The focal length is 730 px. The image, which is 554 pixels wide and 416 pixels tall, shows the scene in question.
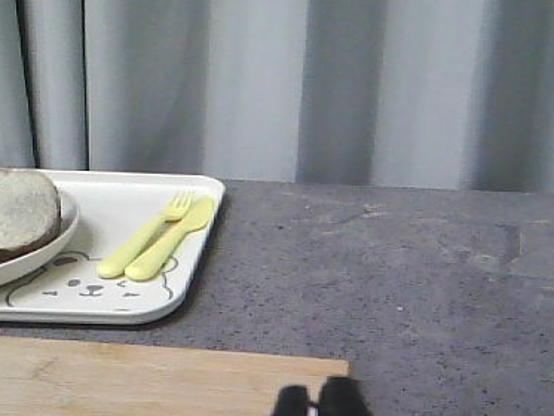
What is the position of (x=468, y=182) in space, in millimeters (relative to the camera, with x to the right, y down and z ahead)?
(197, -27, 747)

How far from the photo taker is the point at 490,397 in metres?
0.417

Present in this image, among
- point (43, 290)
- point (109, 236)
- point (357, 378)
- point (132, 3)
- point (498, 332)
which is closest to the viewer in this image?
point (357, 378)

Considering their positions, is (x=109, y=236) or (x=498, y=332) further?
(x=109, y=236)

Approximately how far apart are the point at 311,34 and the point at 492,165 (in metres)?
0.228

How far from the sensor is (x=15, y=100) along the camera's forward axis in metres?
0.760

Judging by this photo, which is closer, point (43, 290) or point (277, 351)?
point (277, 351)

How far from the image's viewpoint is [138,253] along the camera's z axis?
575 millimetres

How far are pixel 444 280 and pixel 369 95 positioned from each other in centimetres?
25.6

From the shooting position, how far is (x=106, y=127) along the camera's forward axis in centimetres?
76.4

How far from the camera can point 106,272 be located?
1.784 ft

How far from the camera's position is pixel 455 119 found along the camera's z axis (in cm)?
72.7

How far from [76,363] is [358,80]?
430mm

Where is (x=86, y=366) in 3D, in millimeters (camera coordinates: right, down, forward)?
(-108, 90, 420)

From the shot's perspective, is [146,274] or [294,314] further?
[146,274]

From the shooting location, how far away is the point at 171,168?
815mm

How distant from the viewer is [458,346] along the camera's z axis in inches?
18.38

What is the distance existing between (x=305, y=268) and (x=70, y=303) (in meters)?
0.175

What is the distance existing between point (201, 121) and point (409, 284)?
0.346 metres

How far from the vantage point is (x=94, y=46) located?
72.9 cm

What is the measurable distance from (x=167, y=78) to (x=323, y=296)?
1.136 feet

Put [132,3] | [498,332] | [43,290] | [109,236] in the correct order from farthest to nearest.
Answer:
[132,3], [109,236], [43,290], [498,332]

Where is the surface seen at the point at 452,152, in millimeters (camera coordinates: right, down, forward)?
(178, -57, 740)
